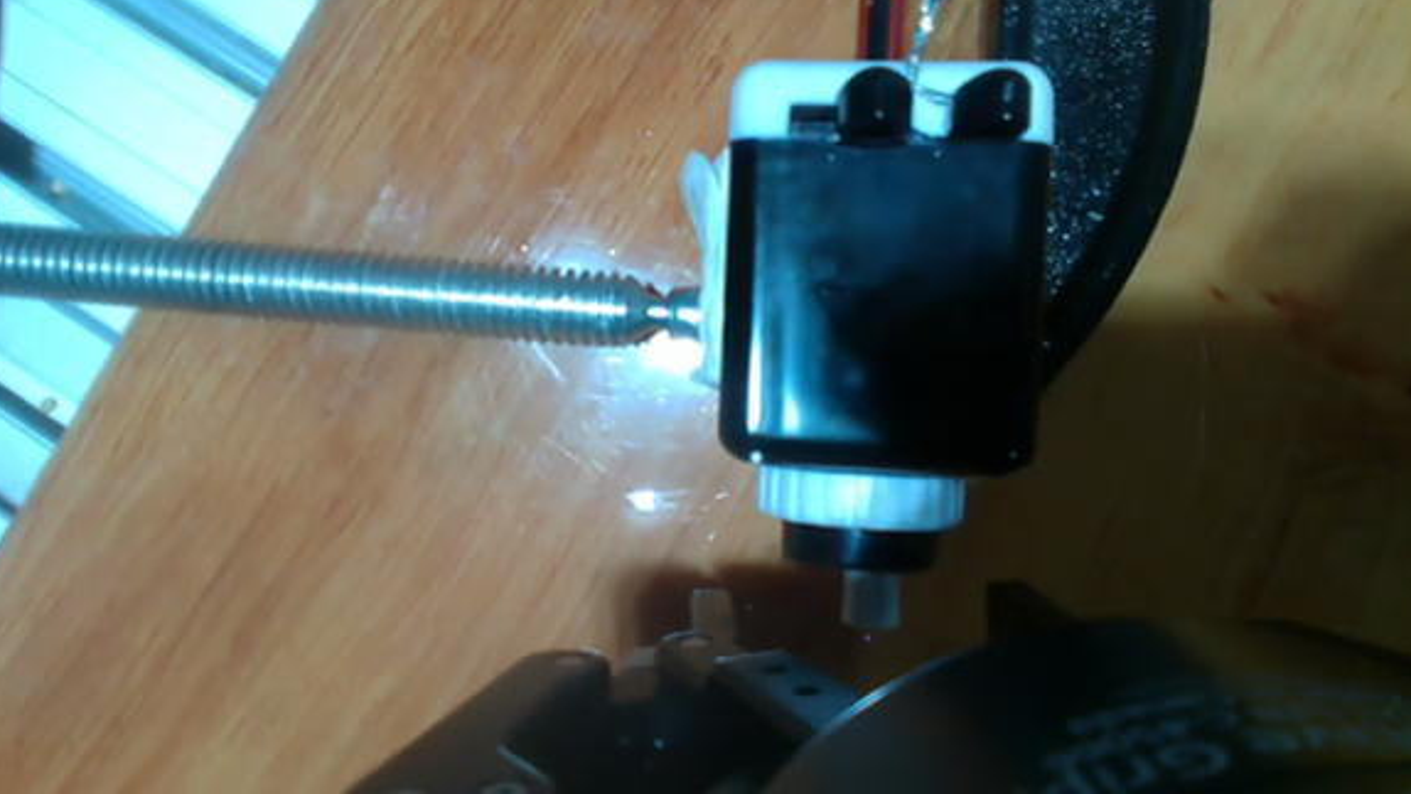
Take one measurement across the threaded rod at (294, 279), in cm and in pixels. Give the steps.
Physical size: about 1.4 cm
Endpoints: (292, 319), (297, 248)
Apparent size = sqrt((297 - 292)^2 + (319 - 248)^2) = 71 px
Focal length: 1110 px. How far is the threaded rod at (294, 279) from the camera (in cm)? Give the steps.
Distance from the camera = focal length * physical size / apparent size = 1110 * 1.4 / 71 = 21.9 cm
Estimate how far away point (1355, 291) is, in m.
0.229
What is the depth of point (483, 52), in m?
0.242
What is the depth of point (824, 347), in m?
0.153
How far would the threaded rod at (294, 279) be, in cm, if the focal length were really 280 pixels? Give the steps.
Distance from the camera = focal length * physical size / apparent size = 280 * 1.4 / 71 = 5.5 cm
